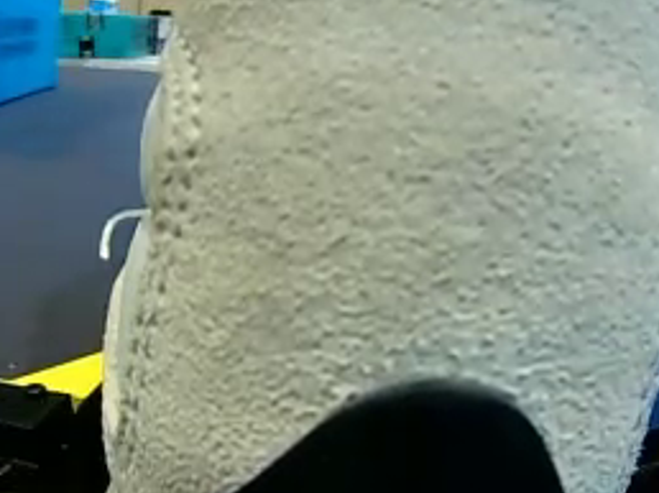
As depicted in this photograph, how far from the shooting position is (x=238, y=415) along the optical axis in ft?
0.172

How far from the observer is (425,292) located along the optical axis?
50 mm

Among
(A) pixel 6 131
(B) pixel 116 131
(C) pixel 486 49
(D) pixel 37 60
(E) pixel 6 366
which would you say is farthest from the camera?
(D) pixel 37 60

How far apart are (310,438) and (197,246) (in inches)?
0.85

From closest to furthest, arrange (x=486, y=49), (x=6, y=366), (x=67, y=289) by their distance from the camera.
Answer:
(x=486, y=49)
(x=6, y=366)
(x=67, y=289)

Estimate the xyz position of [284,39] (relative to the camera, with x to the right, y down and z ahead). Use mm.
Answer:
(-4, -20, 50)

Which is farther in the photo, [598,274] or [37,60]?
[37,60]

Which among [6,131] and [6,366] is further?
[6,131]

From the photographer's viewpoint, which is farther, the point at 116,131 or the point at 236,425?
the point at 116,131

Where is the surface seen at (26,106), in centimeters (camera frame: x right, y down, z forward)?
(-32.3, -13.6, 49.5)

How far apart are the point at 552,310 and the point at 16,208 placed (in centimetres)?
27.0

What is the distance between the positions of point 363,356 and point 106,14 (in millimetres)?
1910

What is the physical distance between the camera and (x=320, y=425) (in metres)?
0.050

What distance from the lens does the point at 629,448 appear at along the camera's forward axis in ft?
0.177

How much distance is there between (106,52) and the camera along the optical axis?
65.32 inches

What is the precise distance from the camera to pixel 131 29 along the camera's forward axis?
1.652 metres

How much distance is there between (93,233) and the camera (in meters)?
0.236

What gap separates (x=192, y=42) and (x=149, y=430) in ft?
0.140

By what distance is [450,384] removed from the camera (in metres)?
0.049

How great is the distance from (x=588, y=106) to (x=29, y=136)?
428 millimetres

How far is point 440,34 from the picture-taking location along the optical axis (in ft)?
0.157

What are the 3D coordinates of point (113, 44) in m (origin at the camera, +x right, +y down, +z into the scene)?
(-0.750, -0.667, 1.656)
